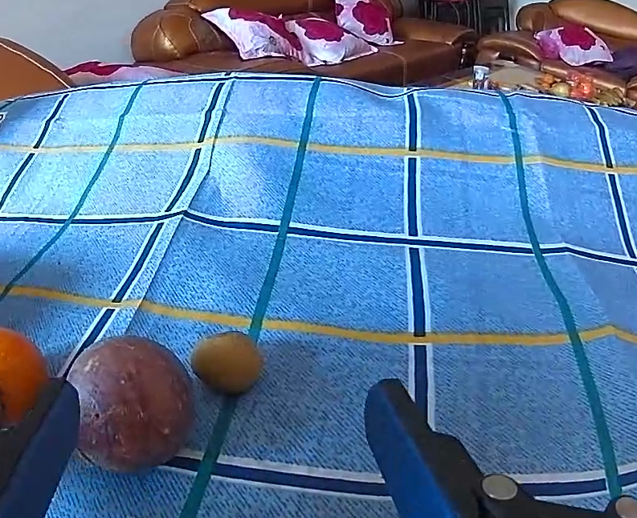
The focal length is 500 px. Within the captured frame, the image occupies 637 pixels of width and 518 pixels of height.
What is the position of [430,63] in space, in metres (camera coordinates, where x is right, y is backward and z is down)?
(0.710, -2.764, -1.152)

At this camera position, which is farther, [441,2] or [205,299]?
[441,2]

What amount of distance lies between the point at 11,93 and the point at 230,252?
1.026 metres

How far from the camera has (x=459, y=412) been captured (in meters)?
0.188

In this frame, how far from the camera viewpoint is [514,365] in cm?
20.7

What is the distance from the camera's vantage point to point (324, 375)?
0.681 ft

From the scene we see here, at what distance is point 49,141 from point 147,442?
1.084ft

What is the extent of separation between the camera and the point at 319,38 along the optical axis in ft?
7.715

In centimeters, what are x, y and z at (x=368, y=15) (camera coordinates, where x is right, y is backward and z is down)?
(36.5, -280.5, -149.6)

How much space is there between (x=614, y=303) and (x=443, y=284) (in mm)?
102

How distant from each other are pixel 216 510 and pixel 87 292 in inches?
5.97

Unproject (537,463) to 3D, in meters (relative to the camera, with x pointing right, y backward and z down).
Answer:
(0.087, -0.164, 0.076)

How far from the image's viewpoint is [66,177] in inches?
13.61

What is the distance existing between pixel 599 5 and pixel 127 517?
397.6cm

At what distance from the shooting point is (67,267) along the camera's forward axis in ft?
0.884

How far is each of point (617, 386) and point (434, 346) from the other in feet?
0.300

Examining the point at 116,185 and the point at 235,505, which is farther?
the point at 116,185

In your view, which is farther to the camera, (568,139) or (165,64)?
(165,64)

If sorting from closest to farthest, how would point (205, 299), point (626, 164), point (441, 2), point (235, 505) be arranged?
point (235, 505) < point (205, 299) < point (626, 164) < point (441, 2)

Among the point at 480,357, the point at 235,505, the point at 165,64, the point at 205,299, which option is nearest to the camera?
the point at 235,505

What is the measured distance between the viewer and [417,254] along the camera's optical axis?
27.9cm

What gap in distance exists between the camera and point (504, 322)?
231mm

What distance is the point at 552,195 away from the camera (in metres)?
0.310
